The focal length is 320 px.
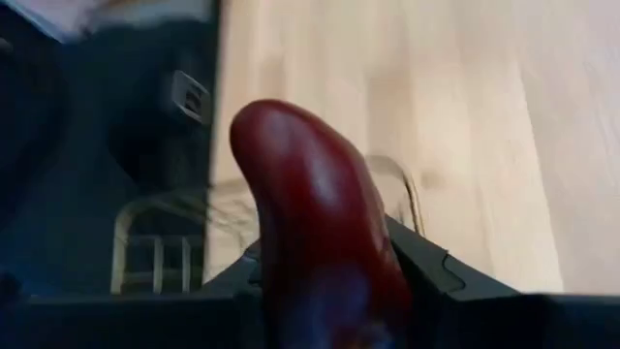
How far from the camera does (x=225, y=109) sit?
39.1 centimetres

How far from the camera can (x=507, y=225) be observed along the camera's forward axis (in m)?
0.25

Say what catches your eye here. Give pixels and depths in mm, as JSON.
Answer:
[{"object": "dark red pepper", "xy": [320, 223], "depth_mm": 56}]

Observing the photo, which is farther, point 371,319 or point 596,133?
point 596,133

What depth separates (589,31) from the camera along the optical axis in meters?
0.27

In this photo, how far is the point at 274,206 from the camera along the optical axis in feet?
0.19

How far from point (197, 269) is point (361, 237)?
1.096ft

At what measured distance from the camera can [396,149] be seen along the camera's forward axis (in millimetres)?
302

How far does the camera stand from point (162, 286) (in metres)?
0.36

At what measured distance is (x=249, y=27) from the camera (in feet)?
1.34

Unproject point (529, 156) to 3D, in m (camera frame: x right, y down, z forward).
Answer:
(0.183, -0.015, 0.260)

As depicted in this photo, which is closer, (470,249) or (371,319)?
(371,319)

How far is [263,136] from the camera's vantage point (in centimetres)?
5.6

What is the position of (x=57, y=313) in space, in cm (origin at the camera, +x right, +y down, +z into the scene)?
(-2.9, 1.6, 3.6)

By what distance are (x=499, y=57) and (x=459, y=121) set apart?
0.07 m

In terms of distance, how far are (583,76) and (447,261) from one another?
0.959 ft

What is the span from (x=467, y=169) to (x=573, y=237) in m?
0.09
